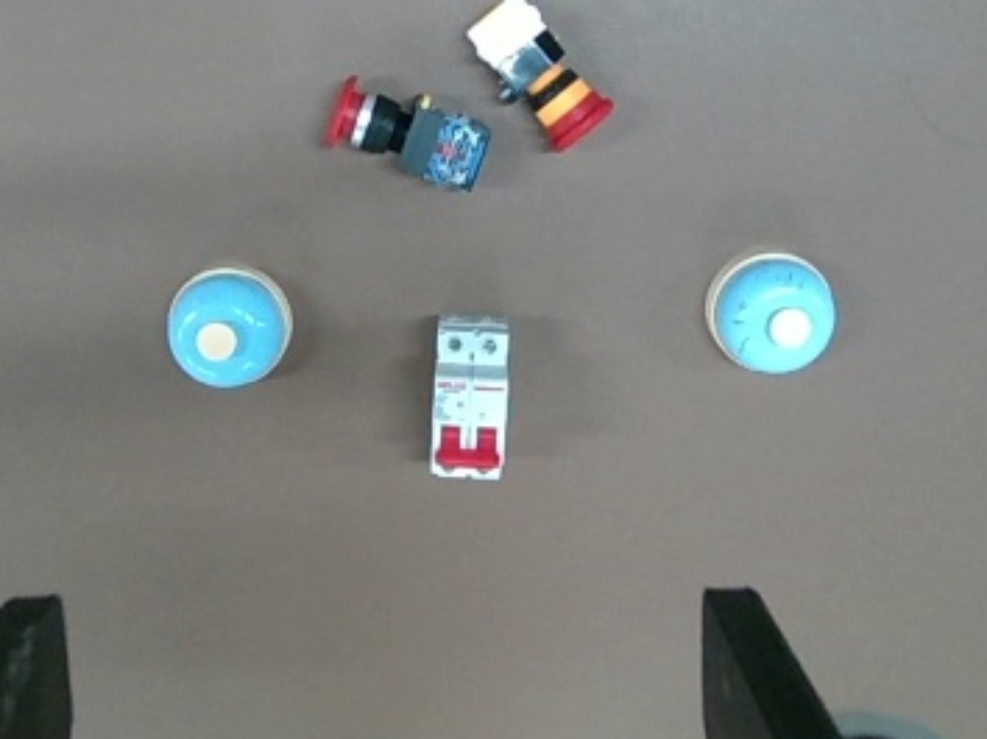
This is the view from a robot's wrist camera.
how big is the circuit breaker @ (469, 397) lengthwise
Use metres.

It measures roughly 0.08 metres.

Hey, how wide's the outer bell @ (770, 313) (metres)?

Looks like 0.06 metres.

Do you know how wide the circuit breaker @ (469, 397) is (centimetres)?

4 centimetres or so.

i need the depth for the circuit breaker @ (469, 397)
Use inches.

Somewhere near 20 inches.

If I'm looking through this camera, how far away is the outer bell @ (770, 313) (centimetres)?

Looks like 54 centimetres.

